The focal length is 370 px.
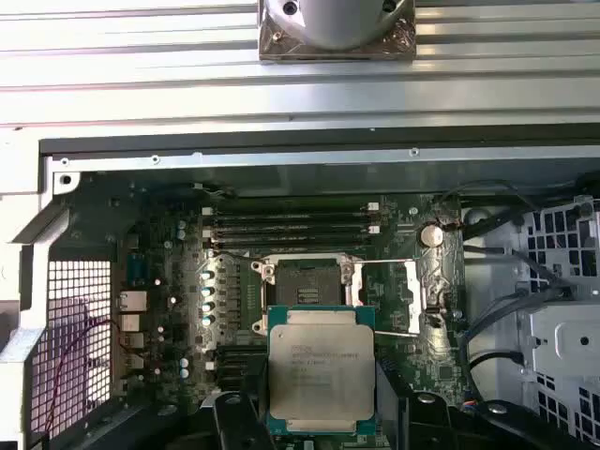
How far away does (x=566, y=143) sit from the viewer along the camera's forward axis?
194 millimetres

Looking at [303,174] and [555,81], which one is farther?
[555,81]

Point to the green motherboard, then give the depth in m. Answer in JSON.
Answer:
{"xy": [170, 308], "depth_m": 0.340}

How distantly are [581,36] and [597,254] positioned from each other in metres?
0.253

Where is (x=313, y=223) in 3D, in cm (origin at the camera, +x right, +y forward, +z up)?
(1.4, 34.3, 0.5)

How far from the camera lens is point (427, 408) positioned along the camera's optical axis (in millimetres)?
106

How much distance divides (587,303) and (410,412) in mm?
232

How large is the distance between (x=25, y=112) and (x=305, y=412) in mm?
407

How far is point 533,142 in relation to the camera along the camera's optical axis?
0.638 feet

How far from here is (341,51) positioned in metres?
0.372

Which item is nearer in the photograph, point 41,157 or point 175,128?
point 41,157

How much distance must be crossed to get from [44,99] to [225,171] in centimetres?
25.7

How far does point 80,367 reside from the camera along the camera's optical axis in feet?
0.861

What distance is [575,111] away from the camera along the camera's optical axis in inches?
14.31

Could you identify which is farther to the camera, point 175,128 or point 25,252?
point 175,128

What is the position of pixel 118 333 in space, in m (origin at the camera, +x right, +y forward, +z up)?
(-0.152, 0.313, -0.088)

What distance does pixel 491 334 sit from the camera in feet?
1.133

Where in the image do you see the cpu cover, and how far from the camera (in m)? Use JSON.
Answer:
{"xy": [392, 297], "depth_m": 0.338}

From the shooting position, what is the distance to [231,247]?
343 millimetres
